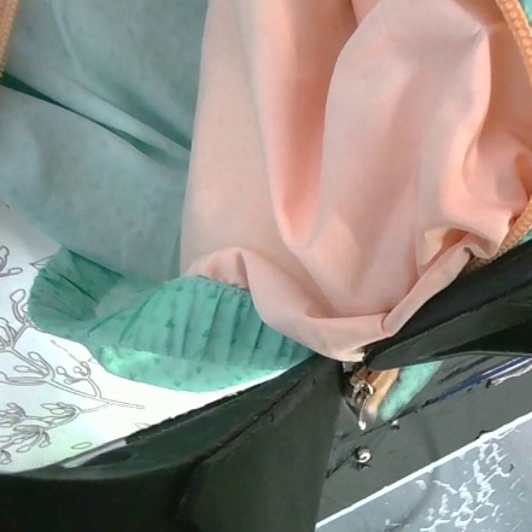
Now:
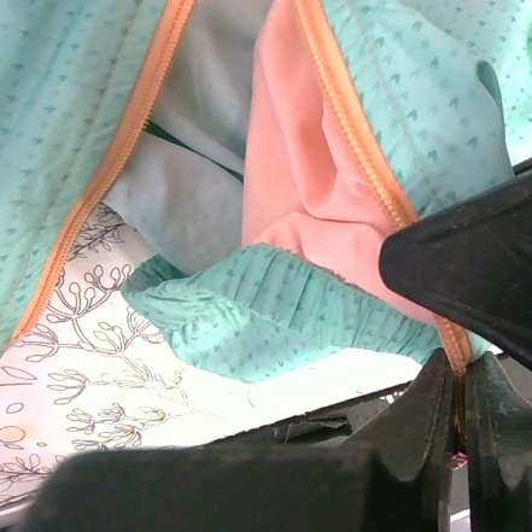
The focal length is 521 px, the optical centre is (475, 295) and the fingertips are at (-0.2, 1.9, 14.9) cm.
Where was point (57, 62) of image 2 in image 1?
out of view
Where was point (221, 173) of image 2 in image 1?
[107, 134]
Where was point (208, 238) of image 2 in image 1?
[101, 210]
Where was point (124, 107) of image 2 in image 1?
out of view
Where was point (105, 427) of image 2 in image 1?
[2, 431]
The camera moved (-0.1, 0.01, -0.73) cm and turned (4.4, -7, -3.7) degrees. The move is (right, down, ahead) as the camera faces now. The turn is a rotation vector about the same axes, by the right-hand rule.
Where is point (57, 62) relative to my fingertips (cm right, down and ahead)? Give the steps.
Match in image 1: out of view, so can't triangulate
Depth by eye: about 14.5 cm
Right of the camera: about -11.8 cm
Down from the camera: about -6.6 cm
From the fingertips = (right, down, depth) - fingertips = (-11.8, -6.6, 14.5) - (-0.2, 1.9, 14.9) = (-11.6, -8.5, -0.4) cm
Between the fingers? no
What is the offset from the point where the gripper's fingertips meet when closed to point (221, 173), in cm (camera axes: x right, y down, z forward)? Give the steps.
Match in image 1: (107, 134)
Lens distortion: small, but the shift is too small to rely on once the turn is undone
Depth by eye: about 18.9 cm
Right of the camera = (x - centre x) * depth / focal length = (221 - 475) * 18.9 / 521 = -9.2 cm
Down from the camera = (y - centre y) * depth / focal length = (173 - 295) * 18.9 / 521 = -4.4 cm
From the fingertips = (right, down, depth) - fingertips = (-9.2, -4.4, 18.9) - (-0.2, 1.9, 14.9) = (-9.0, -6.3, 4.0) cm
Between the fingers? no
